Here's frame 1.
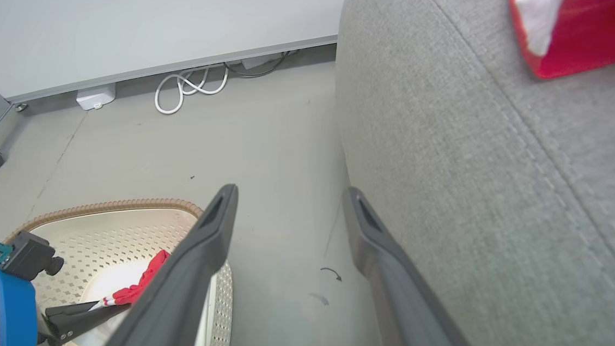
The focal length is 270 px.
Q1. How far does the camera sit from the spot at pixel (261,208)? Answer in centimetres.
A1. 47.1

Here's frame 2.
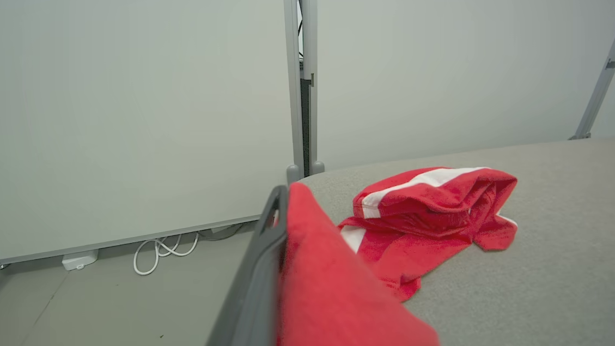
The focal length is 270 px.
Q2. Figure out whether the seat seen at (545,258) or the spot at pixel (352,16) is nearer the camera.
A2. seat seen at (545,258)

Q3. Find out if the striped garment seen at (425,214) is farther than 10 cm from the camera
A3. Yes

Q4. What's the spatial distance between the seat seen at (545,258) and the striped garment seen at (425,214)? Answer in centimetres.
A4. 14.0

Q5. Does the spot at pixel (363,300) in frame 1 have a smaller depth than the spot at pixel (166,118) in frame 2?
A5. Yes

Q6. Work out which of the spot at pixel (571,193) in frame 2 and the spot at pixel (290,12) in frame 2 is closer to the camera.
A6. spot at pixel (571,193) in frame 2

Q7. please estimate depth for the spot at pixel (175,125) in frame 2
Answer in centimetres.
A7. 66.2

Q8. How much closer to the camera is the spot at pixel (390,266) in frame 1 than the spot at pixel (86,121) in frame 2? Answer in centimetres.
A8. 53.2

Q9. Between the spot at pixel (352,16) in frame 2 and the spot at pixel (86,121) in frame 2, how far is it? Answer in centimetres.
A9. 69.0

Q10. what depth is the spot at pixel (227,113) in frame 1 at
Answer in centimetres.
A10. 62.5

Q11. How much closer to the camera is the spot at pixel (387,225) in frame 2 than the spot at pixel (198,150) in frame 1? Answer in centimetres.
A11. 23.2

